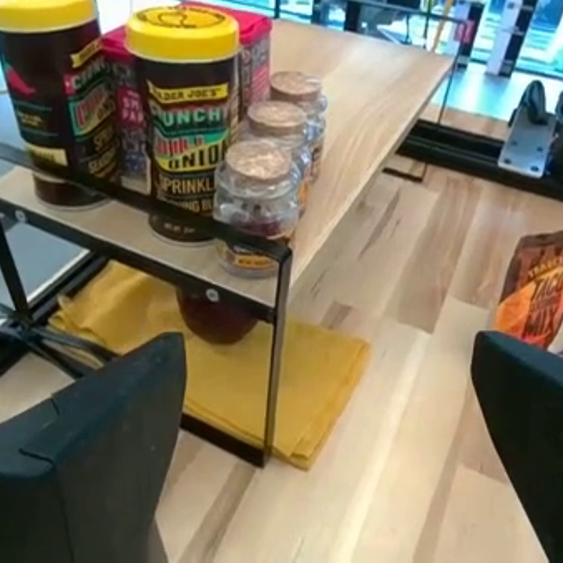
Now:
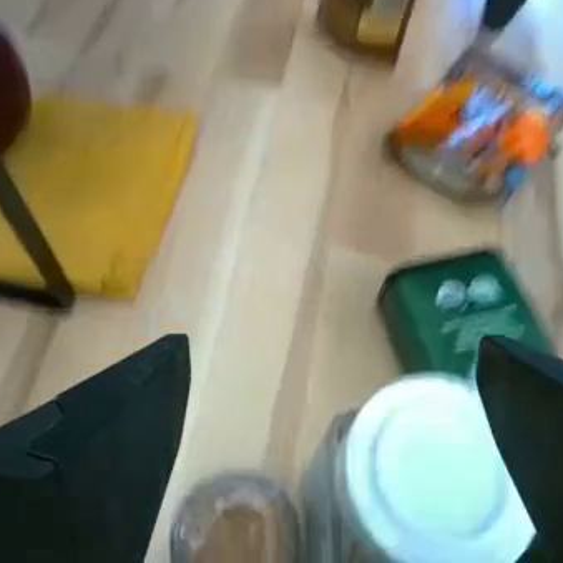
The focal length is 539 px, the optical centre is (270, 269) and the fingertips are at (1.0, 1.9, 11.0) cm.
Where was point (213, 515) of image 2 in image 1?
out of view
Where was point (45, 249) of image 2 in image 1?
[273, 424]
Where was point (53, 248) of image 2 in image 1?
[275, 423]
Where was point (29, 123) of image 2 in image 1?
[255, 326]
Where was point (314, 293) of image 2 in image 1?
[443, 496]
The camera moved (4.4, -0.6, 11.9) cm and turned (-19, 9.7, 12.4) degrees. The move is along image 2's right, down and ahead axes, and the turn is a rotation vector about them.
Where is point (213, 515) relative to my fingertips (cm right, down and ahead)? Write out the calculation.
In image 1: out of view, so can't triangulate
Depth ~ 19.4 cm
Right of the camera = (x - centre x) * depth / focal length = (213 - 270) * 19.4 / 539 = -2.1 cm
Down from the camera = (y - centre y) * depth / focal length = (515 - 269) * 19.4 / 539 = 8.9 cm
From the fingertips = (right, down, depth) - fingertips = (-2.1, 8.9, 19.4) - (1.0, 1.9, 11.0) = (-3.1, 7.0, 8.4) cm
Between the fingers? no
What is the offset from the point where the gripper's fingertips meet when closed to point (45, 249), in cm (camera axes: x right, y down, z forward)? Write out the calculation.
In image 1: (273, 424)
Lens distortion: small
Without the rotation = (273, 424) rotated by (19, -9.7, -12.4) degrees = (196, 248)
Disparity in x = 196 - 45 = 151 px
Pixels from centre = 196 - 270 = -74 px
Depth = (focal length * move right - pixels from centre * move ahead) / disparity = (539 * 4.4 - (-74) * 11.9) / 151 = (2371.6 - (-880.6)) / 151 = 3252.2 / 151 = 21.5 cm
Right of the camera = (x - centre x) * depth / focal length = (45 - 270) * 21.5 / 539 = -9.0 cm
Down from the camera = (y - centre y) * depth / focal length = (249 - 269) * 21.5 / 539 = -0.8 cm
From the fingertips = (right, down, depth) - fingertips = (-9.0, -0.8, 21.5) - (1.0, 1.9, 11.0) = (-10.0, -2.7, 10.5) cm
Between the fingers? no
